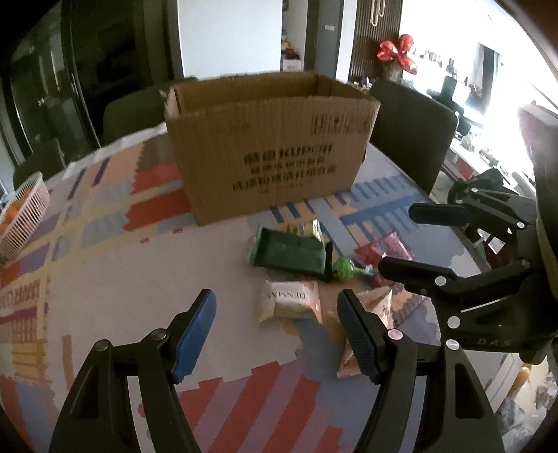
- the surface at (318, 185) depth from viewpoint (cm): 28.0
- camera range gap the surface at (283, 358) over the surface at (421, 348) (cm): 11.1
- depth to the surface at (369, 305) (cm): 17.6
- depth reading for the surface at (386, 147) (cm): 65.6
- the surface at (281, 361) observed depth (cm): 17.4
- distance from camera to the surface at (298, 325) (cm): 19.5
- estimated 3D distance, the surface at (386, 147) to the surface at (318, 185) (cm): 56.8
